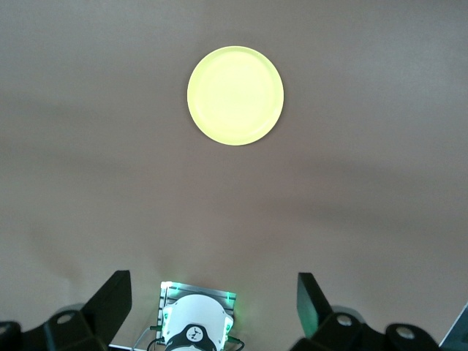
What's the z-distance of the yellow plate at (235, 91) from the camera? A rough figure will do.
55 cm

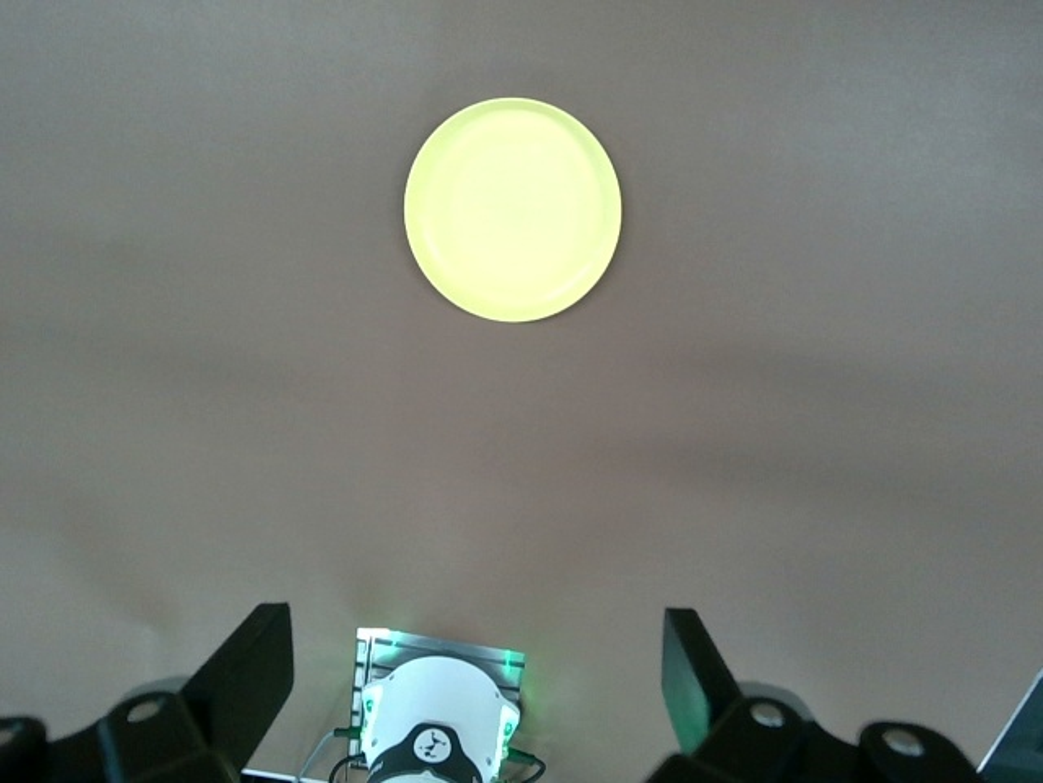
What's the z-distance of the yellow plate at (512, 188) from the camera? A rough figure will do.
54 cm

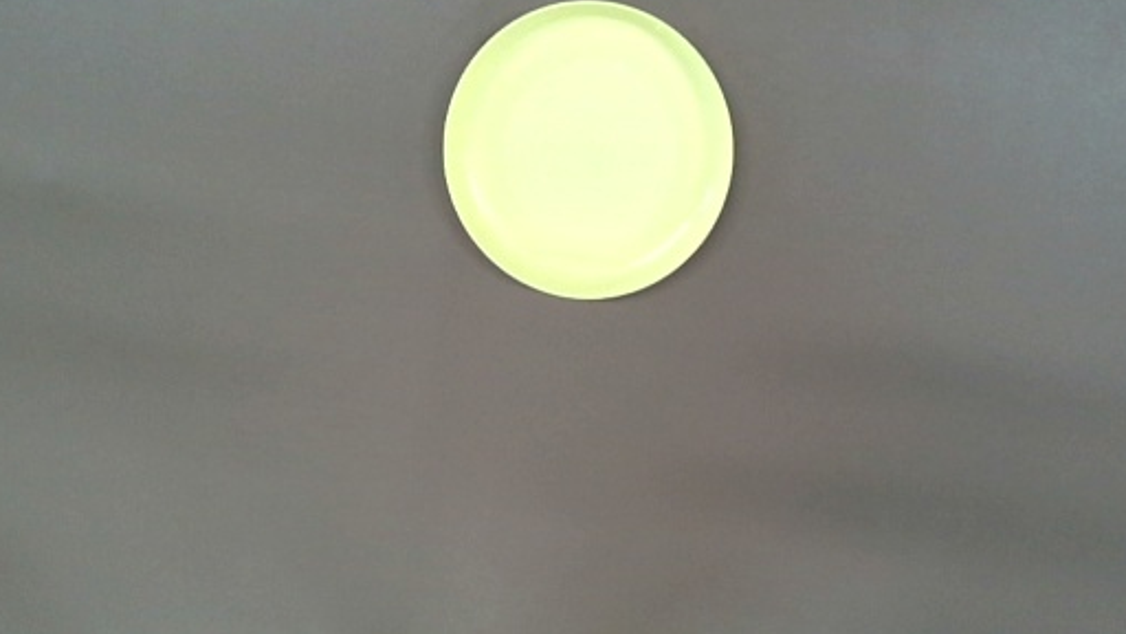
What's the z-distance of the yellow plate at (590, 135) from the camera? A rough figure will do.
55 cm

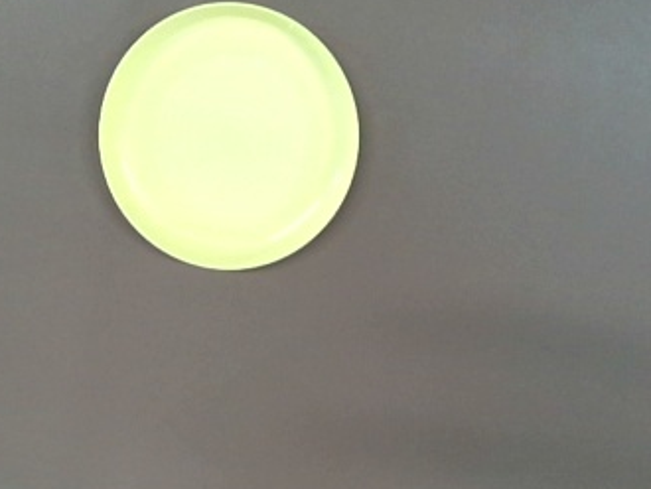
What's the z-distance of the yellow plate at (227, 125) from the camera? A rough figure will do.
55 cm

